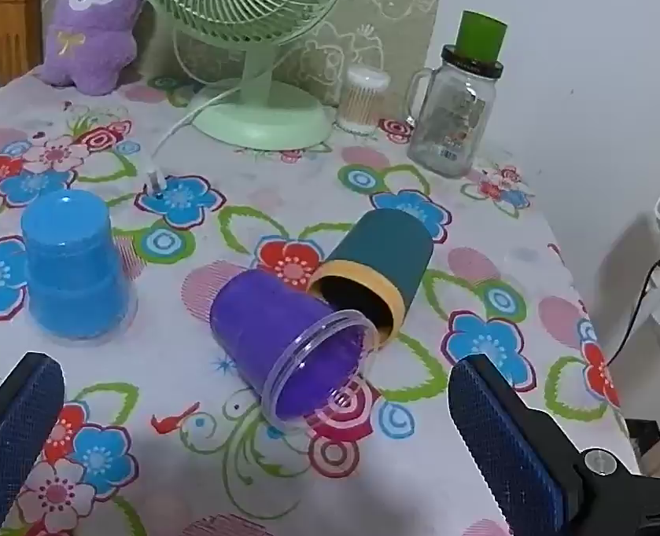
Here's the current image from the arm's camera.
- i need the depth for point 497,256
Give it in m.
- 0.450 m
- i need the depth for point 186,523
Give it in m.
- 0.211 m
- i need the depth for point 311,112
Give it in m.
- 0.552 m
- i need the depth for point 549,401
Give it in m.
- 0.325 m
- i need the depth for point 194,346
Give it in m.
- 0.296 m
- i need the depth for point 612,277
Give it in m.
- 0.810 m
